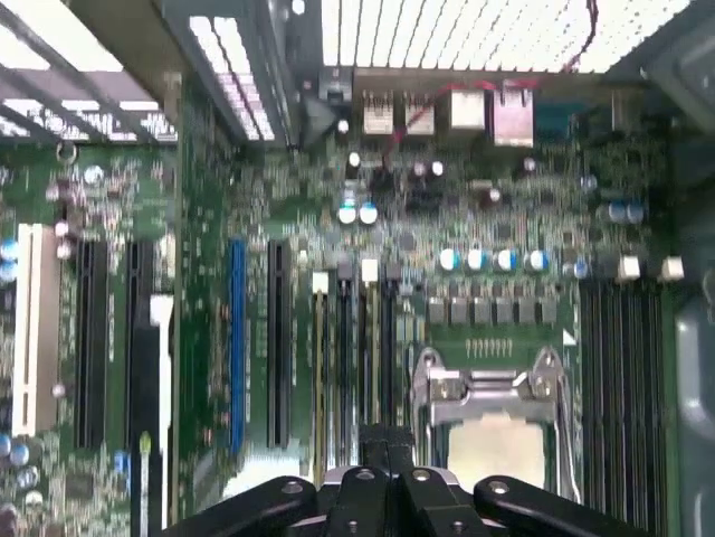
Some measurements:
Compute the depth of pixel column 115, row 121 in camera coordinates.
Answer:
0.173 metres
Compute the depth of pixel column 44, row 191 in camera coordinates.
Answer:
0.196 metres
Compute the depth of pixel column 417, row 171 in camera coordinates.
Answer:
0.193 metres
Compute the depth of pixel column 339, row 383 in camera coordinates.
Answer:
0.197 metres
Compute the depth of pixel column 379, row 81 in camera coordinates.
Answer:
0.177 metres
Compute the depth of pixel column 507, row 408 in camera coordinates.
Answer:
0.196 metres
